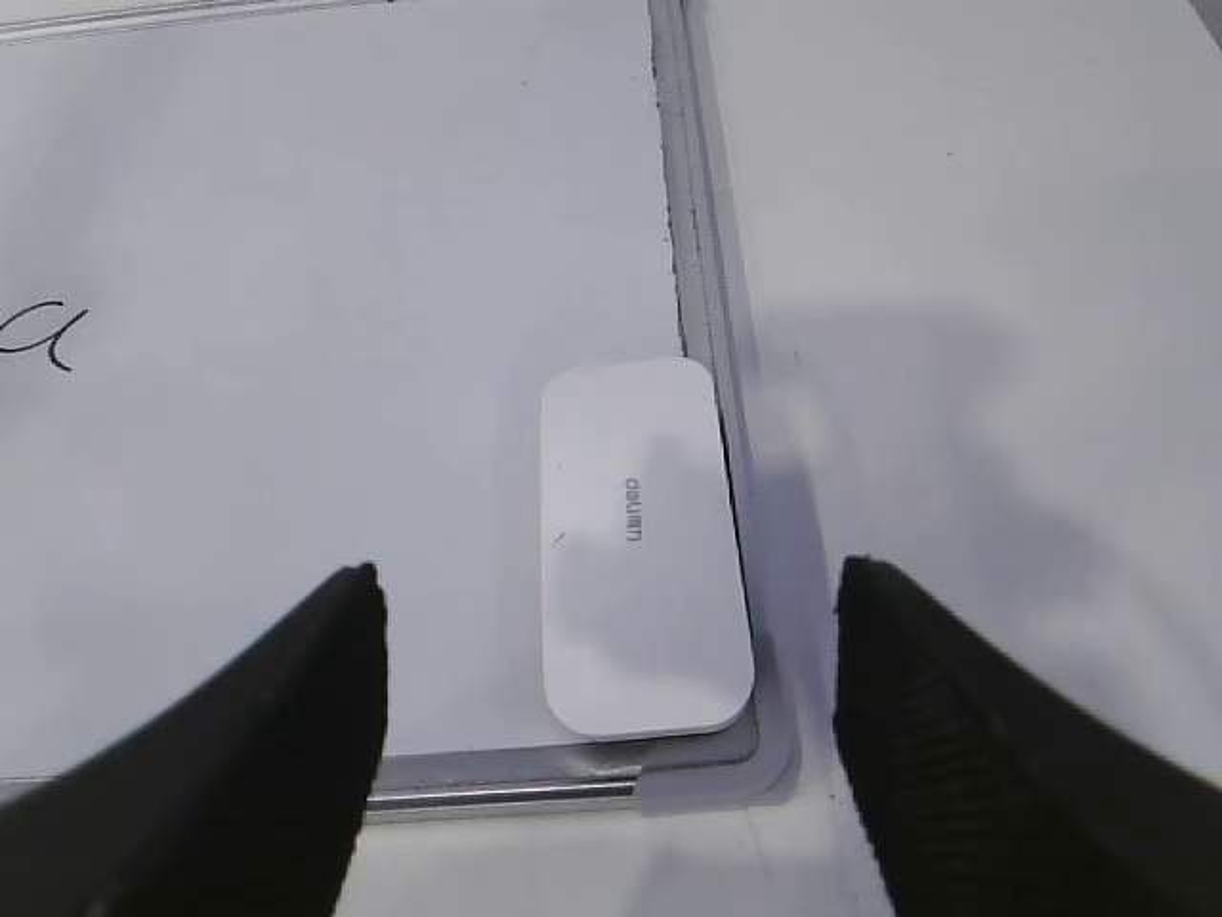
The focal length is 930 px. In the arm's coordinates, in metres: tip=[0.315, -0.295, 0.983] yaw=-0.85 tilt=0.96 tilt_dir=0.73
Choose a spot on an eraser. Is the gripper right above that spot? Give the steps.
Eraser: pixel (638, 549)
Where the gripper would land: (605, 825)
Gap right in the image ≈ 0.011 m
Gap up in the image ≈ 0.073 m
Image right, in the arm's axes = (cos(yaw), sin(yaw)) = (cos(-0.85), sin(-0.85)) = (0.660, -0.751)
Image up, in the arm's axes = (-sin(yaw), cos(yaw)) = (0.751, 0.660)
Move = gap right × image right + gap up × image up = 0.011 × (0.660, -0.751) + 0.073 × (0.751, 0.660) = (0.062, 0.040) m
New position = tip + move = (0.315, -0.295) + (0.062, 0.040) = (0.377, -0.255) m
Distance to move = √(0.062² + 0.040²) = 0.074 m
Lined up (within 0.02 m)? 0.074 ≥ 0.02, so no
